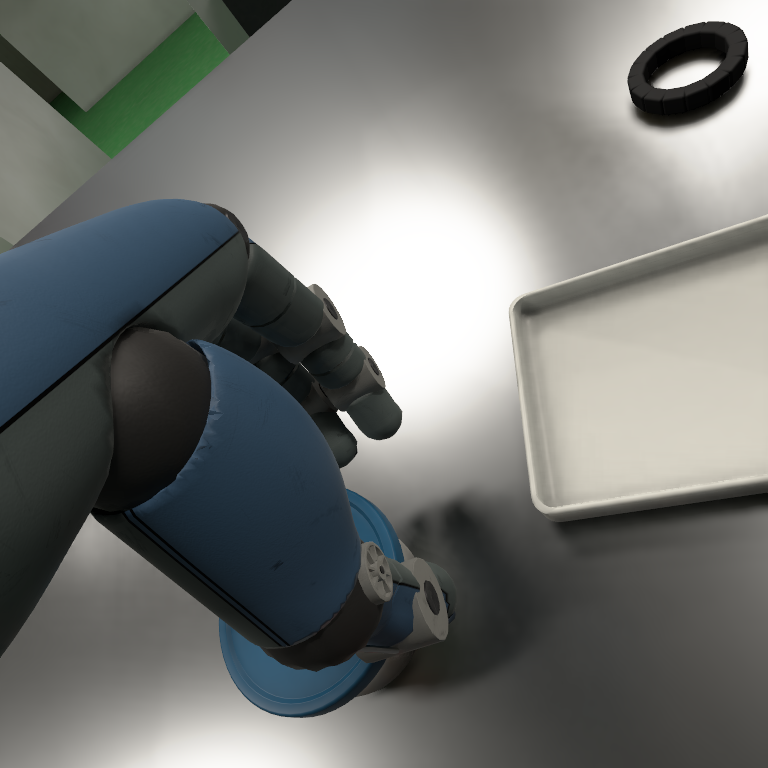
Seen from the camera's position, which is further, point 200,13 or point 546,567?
point 200,13

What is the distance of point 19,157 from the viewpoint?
2.356 m

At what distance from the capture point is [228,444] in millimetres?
115

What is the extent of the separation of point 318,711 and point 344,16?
71.5 centimetres

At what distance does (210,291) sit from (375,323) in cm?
25.7

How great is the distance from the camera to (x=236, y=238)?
17.7 centimetres

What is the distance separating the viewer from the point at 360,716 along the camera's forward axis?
28.1 centimetres

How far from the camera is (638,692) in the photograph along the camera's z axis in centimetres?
22.8

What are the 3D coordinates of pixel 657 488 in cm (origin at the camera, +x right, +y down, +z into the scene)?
(12.3, 4.7, 25.7)

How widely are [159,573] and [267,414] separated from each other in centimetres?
33.0

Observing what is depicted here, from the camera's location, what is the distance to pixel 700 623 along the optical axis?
0.229m

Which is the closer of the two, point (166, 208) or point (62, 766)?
point (166, 208)

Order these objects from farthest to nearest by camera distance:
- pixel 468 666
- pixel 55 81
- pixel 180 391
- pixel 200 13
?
1. pixel 55 81
2. pixel 200 13
3. pixel 468 666
4. pixel 180 391

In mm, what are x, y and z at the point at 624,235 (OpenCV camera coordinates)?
(140, -86, 332)

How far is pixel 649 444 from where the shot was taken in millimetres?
267

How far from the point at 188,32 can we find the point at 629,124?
14.284 feet

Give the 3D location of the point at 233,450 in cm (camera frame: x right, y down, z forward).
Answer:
(-3.0, 1.3, 11.6)

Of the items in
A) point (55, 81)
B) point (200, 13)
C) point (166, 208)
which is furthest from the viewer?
point (55, 81)

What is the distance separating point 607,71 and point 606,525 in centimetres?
32.2

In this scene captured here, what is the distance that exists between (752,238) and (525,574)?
0.656 feet

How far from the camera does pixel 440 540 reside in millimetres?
302

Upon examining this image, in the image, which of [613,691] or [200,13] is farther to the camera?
[200,13]

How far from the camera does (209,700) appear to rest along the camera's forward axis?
32.9 cm
